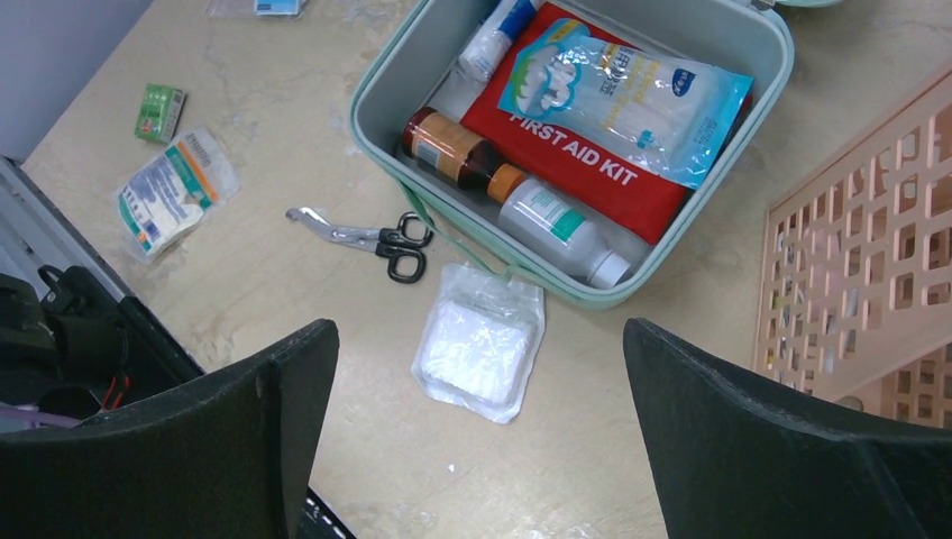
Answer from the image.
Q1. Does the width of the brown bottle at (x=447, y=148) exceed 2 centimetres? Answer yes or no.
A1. yes

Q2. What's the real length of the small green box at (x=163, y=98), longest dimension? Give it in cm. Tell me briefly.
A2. 5.7 centimetres or so.

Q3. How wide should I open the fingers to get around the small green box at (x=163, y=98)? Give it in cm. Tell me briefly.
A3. Roughly 3.9 centimetres.

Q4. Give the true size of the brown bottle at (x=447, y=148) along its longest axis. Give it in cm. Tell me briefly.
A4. Probably 10.1 centimetres.

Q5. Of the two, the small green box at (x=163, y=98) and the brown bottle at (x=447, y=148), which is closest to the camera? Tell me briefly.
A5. The brown bottle.

